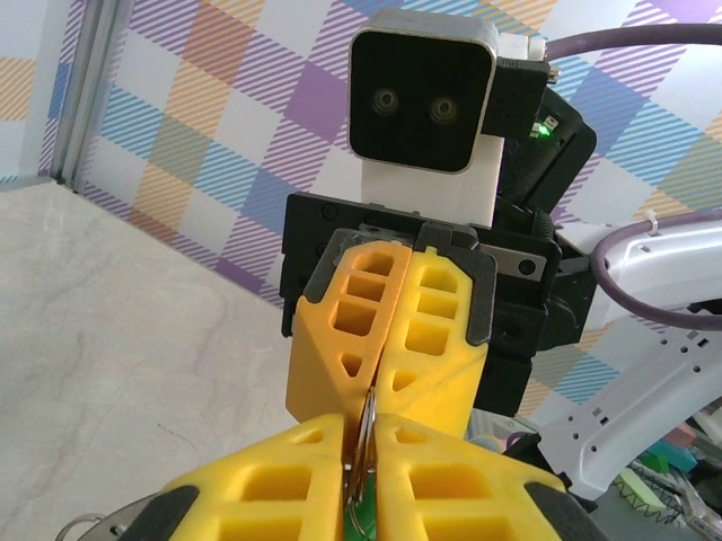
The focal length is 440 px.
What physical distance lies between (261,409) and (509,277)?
0.409 metres

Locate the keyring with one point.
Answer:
(367, 426)

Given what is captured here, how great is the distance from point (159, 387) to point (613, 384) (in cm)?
45.3

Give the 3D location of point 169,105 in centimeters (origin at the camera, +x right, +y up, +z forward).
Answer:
(-29.2, 26.4, 69.6)

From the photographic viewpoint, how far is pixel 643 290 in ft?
0.925

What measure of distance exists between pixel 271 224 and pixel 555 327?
0.561 meters

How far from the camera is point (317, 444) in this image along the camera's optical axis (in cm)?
7.6

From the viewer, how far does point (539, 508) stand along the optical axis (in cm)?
5.7

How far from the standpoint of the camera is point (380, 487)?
64 millimetres

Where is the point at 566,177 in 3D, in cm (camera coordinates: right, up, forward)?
(11.1, 4.9, 23.1)

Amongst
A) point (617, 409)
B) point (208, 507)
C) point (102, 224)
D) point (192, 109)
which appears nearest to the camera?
point (208, 507)

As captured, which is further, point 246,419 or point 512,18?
point 512,18

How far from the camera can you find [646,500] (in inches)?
28.04

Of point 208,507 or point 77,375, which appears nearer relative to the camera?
point 208,507

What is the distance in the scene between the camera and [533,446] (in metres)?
0.443

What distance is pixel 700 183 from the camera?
620 millimetres

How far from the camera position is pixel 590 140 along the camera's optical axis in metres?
0.222

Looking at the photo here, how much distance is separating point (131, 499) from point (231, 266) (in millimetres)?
464
